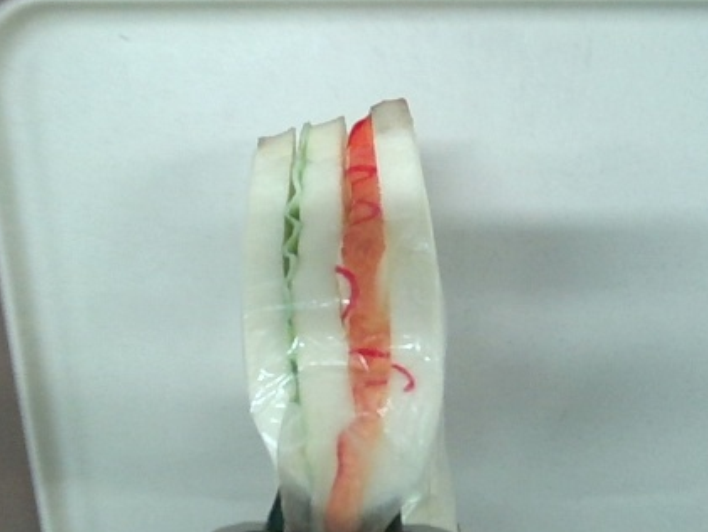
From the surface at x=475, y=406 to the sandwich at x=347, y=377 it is 16.1 cm.
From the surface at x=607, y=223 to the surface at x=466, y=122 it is 7.2 cm.
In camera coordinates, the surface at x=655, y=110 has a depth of 25.2 cm.
